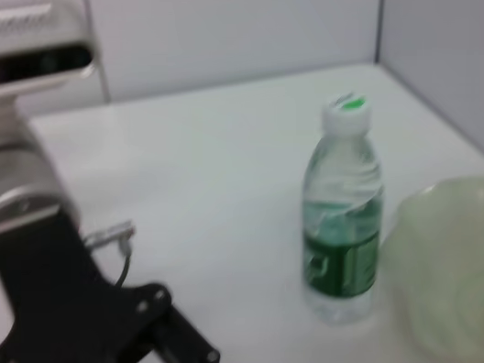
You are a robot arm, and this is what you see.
Q1. Viewed upside down, would the bottle at (x=343, y=181) look lower in the photo than the cap at (x=345, y=113)?
A1. no

Q2. If a slot were just wide enough for the bottle at (x=343, y=181) to pass through, could the cap at (x=345, y=113) pass through it too?
A2. yes

Q3. Is a small leftward camera yaw a good way to centre the bottle at (x=343, y=181)?
A3. no

Q4. With a gradient filter shading the upper part of the frame, which of the bottle at (x=343, y=181) or the cap at (x=345, y=113) receives heavier shading?
A4. the cap

Q5. Which image half, right or left, should the arm drop a lid in so it shares a side with the cap at (x=345, y=113)?
A5. right

Q6. If both were moved onto an empty tray, which would take up more of its surface, the bottle at (x=343, y=181) or the cap at (x=345, y=113)?
A6. the bottle

